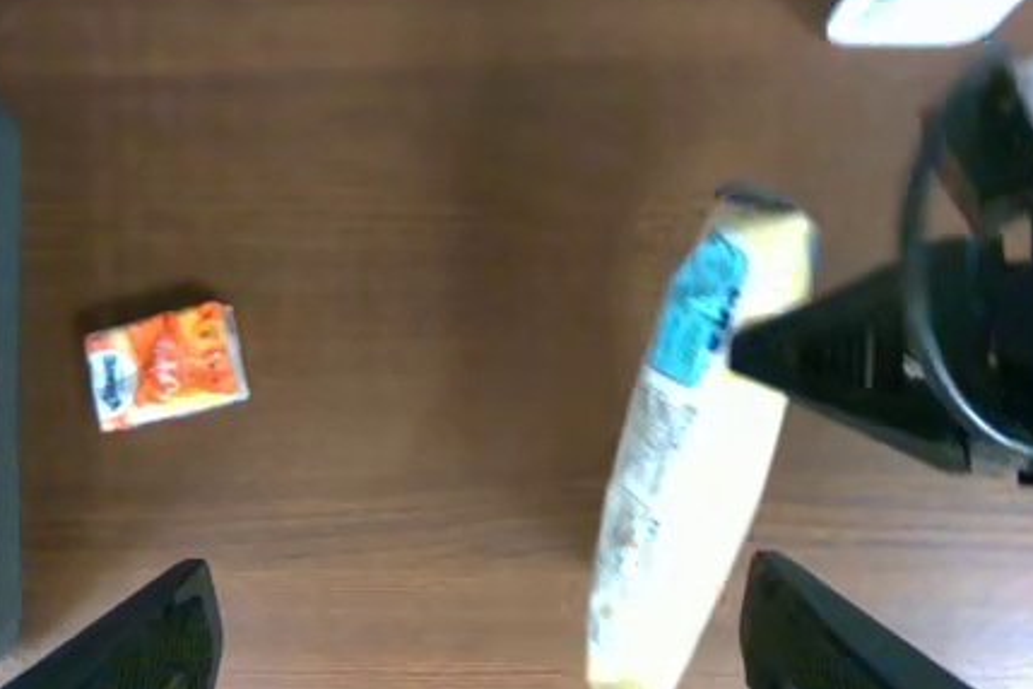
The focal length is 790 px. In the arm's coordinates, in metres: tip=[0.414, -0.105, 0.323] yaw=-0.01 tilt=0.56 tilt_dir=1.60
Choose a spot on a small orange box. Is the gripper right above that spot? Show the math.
Small orange box: at (164, 360)
Going straight down, the gripper lands at: (494, 444)
Gap right in the picture ~ -0.171 m
Gap up in the picture ~ 0.042 m
Picture right, in the arm's axes = (cos(yaw), sin(yaw)) = (cos(-0.01), sin(-0.01)) = (1.000, -0.010)
Picture up, in the arm's axes = (-sin(yaw), cos(yaw)) = (0.010, 1.000)
Move = gap right * picture right + gap up * picture up = -0.171 * (1.000, -0.010) + 0.042 * (0.010, 1.000) = (-0.171, 0.044) m
New position = tip + move = (0.414, -0.105) + (-0.171, 0.044) = (0.243, -0.061) m
Length of the move = sqrt((-0.171)**2 + 0.044**2) = 0.177 m
Lined up (within 0.02 m)? 0.177 >= 0.02, so no
